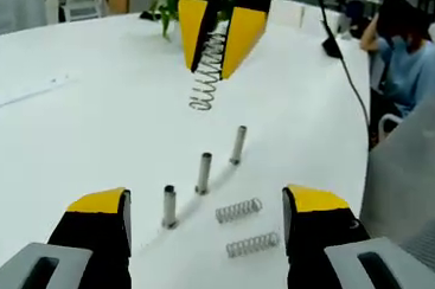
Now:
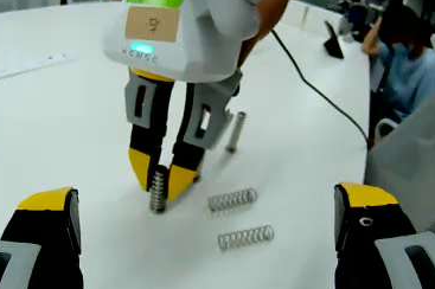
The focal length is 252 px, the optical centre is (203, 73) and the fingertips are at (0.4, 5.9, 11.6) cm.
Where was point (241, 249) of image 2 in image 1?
[249, 256]
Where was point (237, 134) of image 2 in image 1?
[240, 146]
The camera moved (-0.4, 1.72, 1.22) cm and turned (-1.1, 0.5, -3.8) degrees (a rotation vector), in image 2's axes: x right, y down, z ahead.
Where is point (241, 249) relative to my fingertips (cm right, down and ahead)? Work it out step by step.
In image 1: (249, 256)
Lens distortion: too large to triangulate
Depth by eye: about 19.0 cm
Right of the camera: about 3.6 cm
Down from the camera: about 16.4 cm
From the fingertips = (right, down, depth) - fingertips = (3.6, 16.4, 19.0) - (0.4, 5.9, 11.6) = (3.2, 10.5, 7.4) cm
Would the fingertips close on that exact spot? no
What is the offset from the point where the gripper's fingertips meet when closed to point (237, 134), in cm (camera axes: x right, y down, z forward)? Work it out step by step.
In image 1: (240, 146)
Lens distortion: too large to triangulate
Depth by eye: about 31.5 cm
Right of the camera: about 4.4 cm
Down from the camera: about 7.8 cm
From the fingertips = (right, down, depth) - fingertips = (4.4, 7.8, 31.5) - (0.4, 5.9, 11.6) = (4.0, 1.9, 19.9) cm
Would the fingertips close on that exact spot? no
